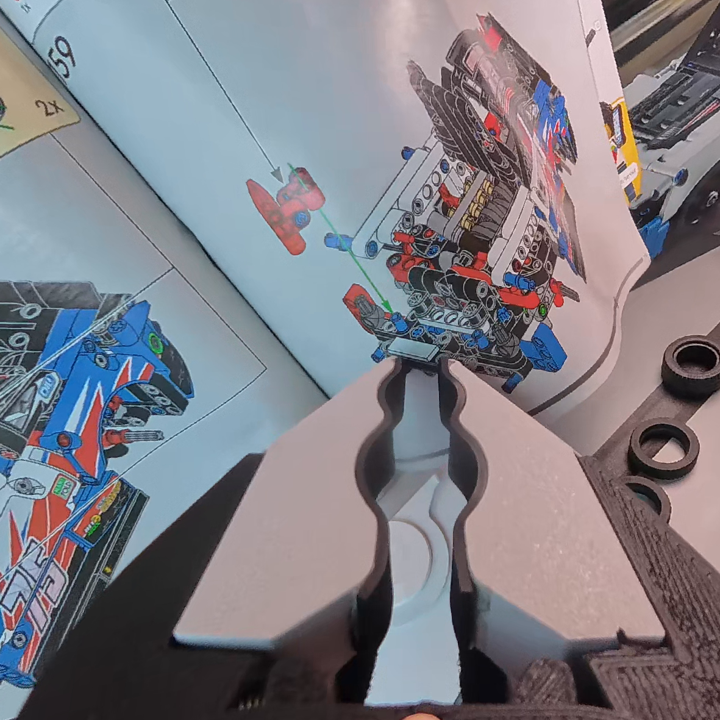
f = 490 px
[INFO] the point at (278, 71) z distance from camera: 0.140 m.
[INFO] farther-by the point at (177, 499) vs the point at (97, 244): 0.023 m.
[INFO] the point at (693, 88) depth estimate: 0.307 m.
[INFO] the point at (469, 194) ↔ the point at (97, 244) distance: 0.105 m.
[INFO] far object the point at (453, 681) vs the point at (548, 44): The point at (453, 681).
